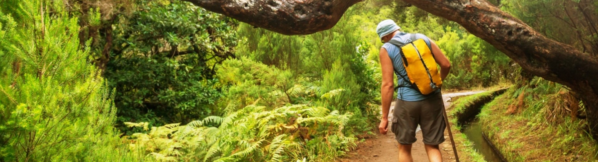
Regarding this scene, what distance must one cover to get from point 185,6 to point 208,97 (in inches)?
81.8

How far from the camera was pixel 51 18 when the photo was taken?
271 cm

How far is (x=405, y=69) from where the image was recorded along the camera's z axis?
188 inches

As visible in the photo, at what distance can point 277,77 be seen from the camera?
352 inches

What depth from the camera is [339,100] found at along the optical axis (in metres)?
9.15

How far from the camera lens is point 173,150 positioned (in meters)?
6.79

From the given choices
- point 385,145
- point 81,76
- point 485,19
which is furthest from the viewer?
point 385,145

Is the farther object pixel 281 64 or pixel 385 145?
pixel 281 64

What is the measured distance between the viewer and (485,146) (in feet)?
27.7

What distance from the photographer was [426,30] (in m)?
24.0

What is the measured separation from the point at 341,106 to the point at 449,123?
107 inches

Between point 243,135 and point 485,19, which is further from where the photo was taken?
point 243,135

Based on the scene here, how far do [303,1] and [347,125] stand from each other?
140 inches

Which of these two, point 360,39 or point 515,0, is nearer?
point 515,0

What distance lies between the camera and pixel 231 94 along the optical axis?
9051mm

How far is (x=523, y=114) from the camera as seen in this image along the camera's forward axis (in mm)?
8717

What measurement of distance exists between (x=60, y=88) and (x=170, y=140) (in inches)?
185

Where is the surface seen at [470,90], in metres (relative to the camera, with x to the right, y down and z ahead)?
(6.36, 0.34, 17.54)

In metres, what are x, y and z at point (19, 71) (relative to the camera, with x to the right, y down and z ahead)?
(-1.34, -0.05, 2.44)

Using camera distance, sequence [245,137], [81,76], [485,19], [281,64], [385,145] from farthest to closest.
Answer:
[281,64] → [385,145] → [245,137] → [485,19] → [81,76]

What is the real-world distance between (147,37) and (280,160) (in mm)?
5426

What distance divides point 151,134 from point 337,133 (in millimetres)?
2843

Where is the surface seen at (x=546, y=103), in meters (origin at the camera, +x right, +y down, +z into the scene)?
(4.12, 0.37, 7.78)
